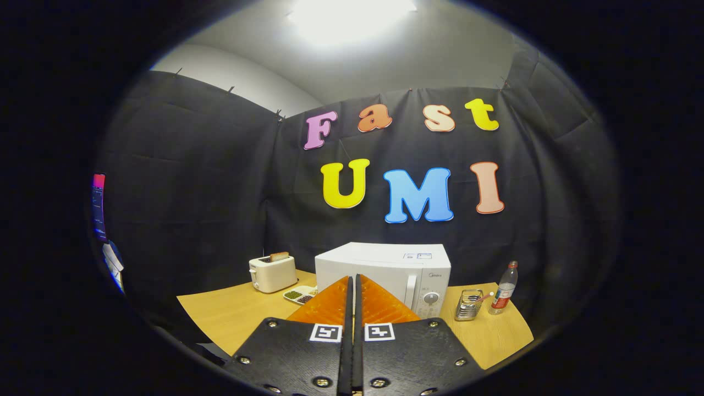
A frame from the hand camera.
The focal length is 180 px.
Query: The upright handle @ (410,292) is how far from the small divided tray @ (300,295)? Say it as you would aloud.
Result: forty-seven centimetres
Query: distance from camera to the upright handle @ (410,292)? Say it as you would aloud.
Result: thirty-nine centimetres
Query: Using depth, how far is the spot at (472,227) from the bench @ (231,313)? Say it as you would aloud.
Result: one hundred nine centimetres
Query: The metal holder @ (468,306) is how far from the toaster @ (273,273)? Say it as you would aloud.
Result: seventy-three centimetres
